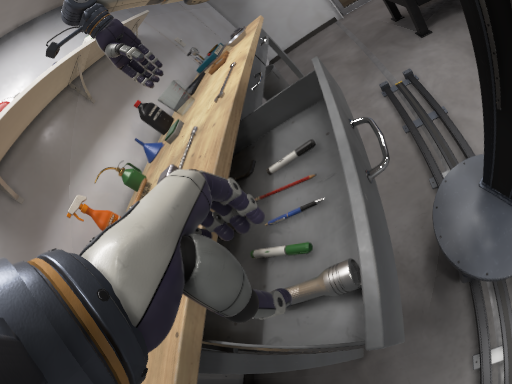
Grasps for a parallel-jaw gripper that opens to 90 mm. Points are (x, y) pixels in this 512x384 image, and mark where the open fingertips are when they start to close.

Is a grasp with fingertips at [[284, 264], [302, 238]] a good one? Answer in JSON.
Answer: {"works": true}

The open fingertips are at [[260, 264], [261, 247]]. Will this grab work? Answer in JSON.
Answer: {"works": false, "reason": "off_balance"}

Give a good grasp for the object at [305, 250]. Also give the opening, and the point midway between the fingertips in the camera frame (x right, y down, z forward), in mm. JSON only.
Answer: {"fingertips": [[279, 262], [282, 243]], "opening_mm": 37, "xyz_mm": [46, 112, 427]}

